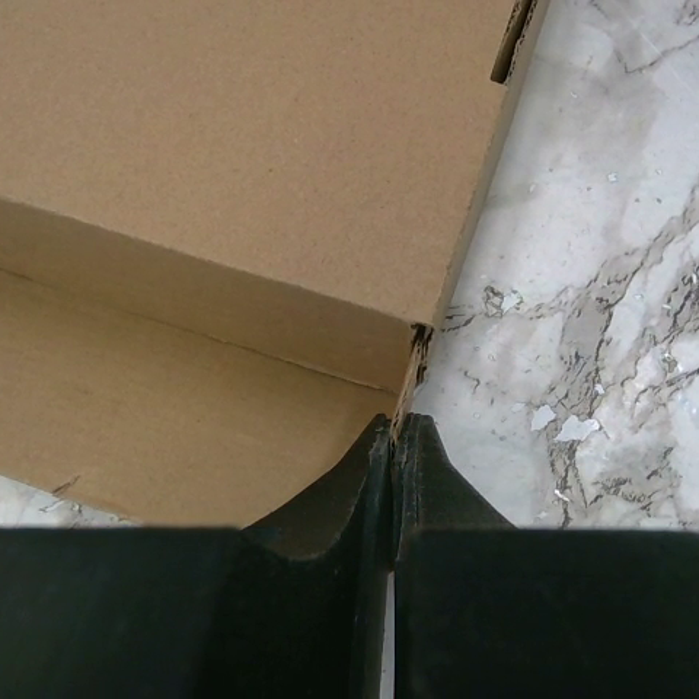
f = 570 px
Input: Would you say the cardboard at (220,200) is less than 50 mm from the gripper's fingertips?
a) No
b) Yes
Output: a)
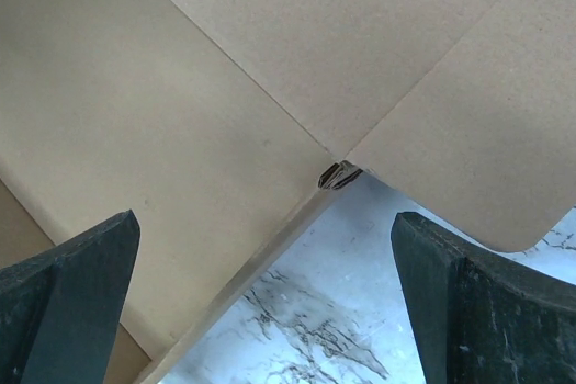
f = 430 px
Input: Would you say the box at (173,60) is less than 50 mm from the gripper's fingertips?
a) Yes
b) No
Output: b)
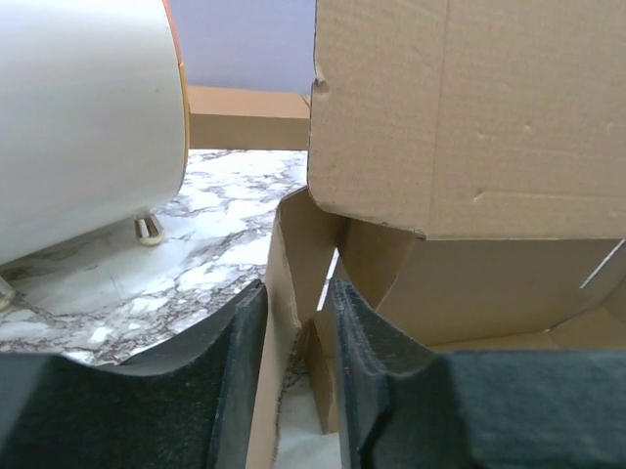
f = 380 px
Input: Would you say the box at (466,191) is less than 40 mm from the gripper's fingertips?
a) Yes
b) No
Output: b)
